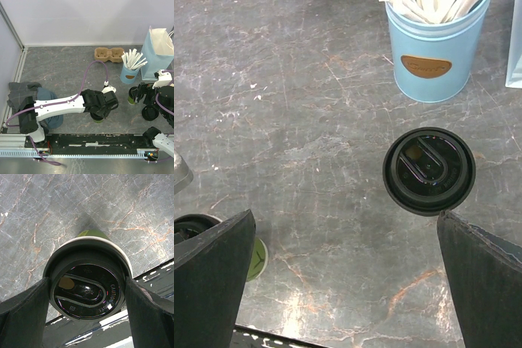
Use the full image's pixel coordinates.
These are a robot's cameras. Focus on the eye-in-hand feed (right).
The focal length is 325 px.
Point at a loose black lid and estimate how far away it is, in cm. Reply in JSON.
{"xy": [429, 171], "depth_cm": 30.6}
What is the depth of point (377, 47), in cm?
48.9
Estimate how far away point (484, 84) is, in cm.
44.1
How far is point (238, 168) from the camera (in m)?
0.489
